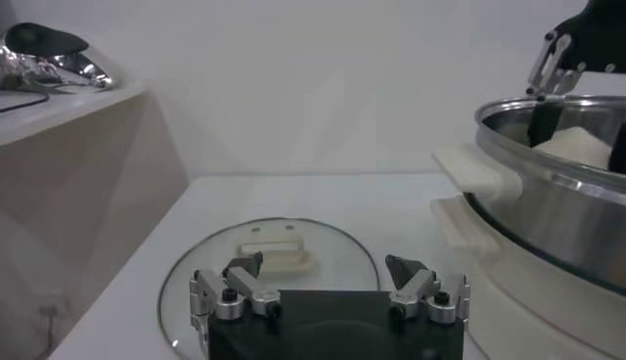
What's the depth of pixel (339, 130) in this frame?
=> 67.0 cm
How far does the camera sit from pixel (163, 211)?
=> 76.3 cm
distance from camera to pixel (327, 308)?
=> 14.9 cm
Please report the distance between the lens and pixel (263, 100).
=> 64.6 cm
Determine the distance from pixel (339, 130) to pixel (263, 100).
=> 16.7 cm
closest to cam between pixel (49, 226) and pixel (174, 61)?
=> pixel (174, 61)
